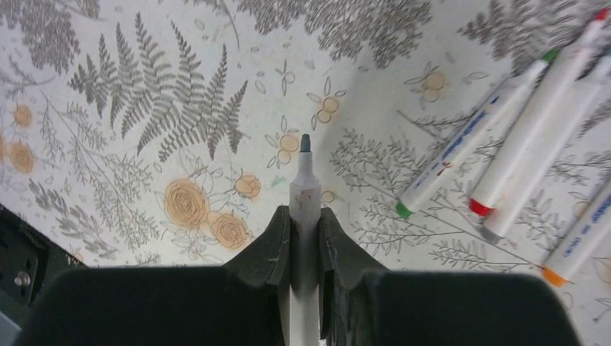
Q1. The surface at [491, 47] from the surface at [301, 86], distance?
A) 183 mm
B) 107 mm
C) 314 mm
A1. B

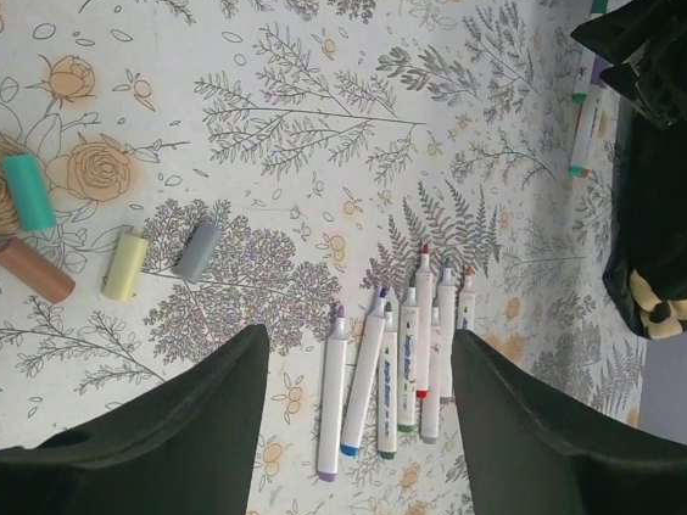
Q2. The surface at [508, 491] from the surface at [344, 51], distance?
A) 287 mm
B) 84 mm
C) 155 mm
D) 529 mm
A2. A

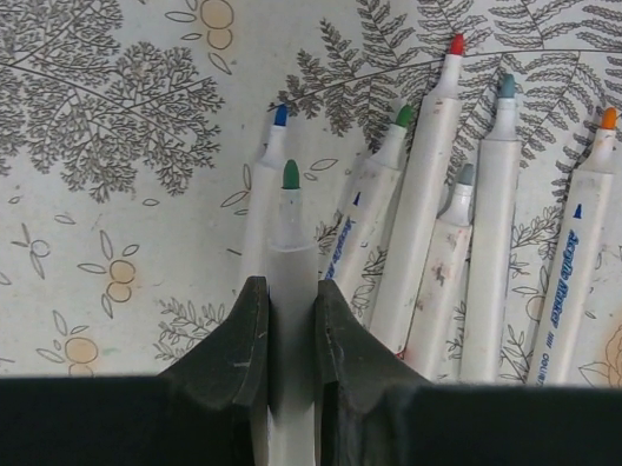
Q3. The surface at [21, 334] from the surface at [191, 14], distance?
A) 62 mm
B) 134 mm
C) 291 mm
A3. B

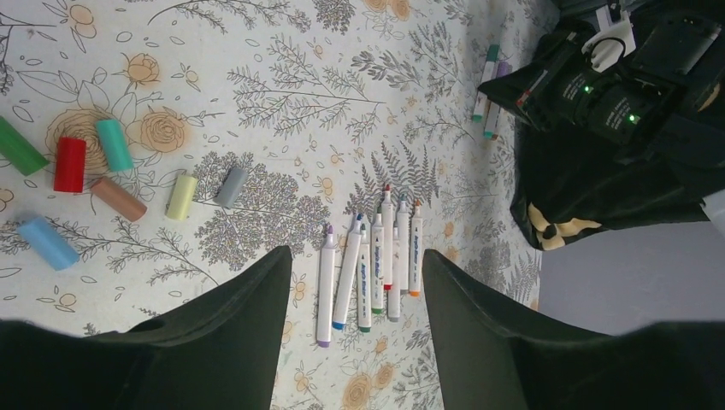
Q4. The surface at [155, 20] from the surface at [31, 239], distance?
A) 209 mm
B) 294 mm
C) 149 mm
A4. C

